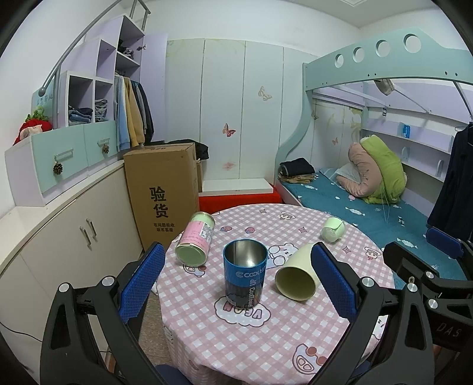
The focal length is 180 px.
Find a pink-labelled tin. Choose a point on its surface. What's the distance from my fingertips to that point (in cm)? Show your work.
Where the fingertips would meet: at (236, 240), depth ≈ 13.1 cm
Pink-labelled tin: at (196, 241), depth ≈ 35.6 cm
Ahead = object depth − fingertip depth = 35.6 − 13.1 = 22.5 cm
Right of the fingertips ≈ -8.1 cm
Down from the fingertips ≈ 6.5 cm
Straight-line distance = √(ahead² + right² + down²) = √(22.5² + (-8.1)² + 6.5²) = 24.8 cm
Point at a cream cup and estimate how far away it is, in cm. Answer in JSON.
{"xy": [296, 275], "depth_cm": 31.8}
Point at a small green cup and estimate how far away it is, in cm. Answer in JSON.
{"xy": [333, 229], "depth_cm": 41.3}
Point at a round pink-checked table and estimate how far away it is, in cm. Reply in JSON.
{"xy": [266, 341], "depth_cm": 21.1}
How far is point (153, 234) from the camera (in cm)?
121.6
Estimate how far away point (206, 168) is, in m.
1.82
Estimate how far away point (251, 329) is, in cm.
23.3
